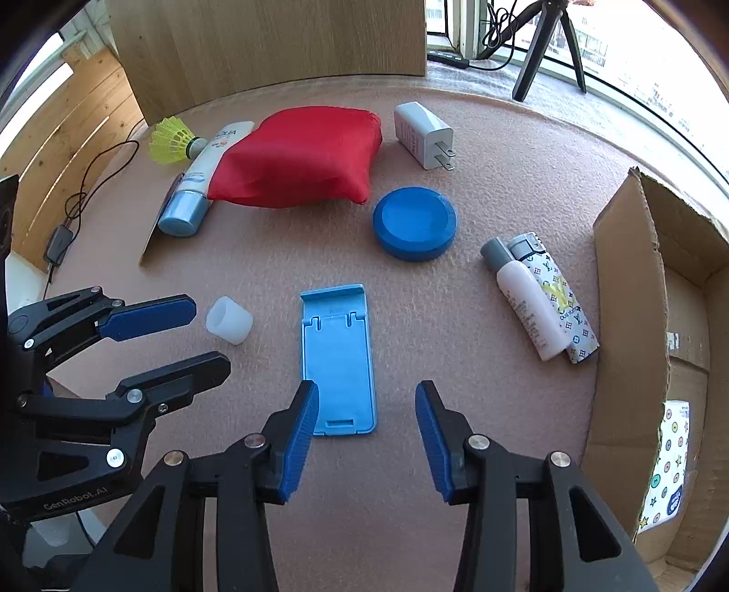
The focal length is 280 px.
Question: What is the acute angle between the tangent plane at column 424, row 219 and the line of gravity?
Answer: 89 deg

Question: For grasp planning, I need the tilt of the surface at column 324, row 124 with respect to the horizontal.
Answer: 18 deg

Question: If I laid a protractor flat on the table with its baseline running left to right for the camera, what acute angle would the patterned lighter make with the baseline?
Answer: 68 deg

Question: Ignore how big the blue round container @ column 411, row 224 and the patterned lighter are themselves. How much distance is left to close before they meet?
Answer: 3 centimetres

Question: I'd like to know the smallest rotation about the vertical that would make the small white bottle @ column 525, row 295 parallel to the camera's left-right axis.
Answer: 67 deg

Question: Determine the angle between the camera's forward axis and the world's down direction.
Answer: 24 deg

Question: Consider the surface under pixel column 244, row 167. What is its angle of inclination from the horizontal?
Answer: 34 deg

